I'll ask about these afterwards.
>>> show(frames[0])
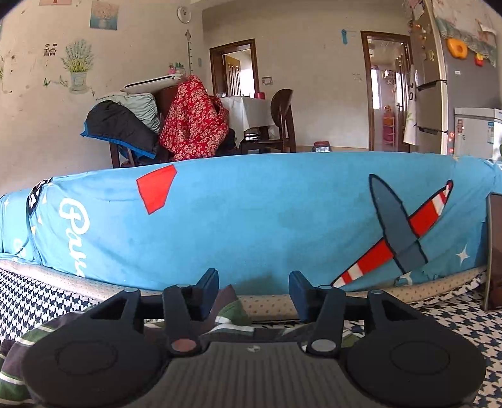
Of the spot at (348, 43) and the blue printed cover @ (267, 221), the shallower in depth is the blue printed cover @ (267, 221).
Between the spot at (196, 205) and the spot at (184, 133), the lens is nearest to the spot at (196, 205).
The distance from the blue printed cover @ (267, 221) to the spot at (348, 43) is 3811mm.
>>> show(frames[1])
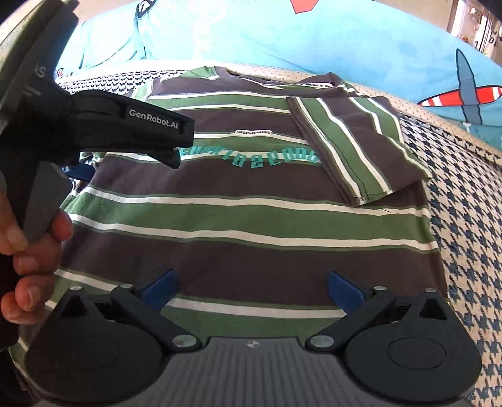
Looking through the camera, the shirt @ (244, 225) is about 174mm away.
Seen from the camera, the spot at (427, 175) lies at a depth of 165mm.
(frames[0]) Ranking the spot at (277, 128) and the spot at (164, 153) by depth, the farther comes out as the spot at (277, 128).
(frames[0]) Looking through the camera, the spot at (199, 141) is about 1106mm away.
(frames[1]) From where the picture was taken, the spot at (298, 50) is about 298mm away.
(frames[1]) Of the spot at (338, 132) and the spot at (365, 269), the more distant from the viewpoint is the spot at (338, 132).
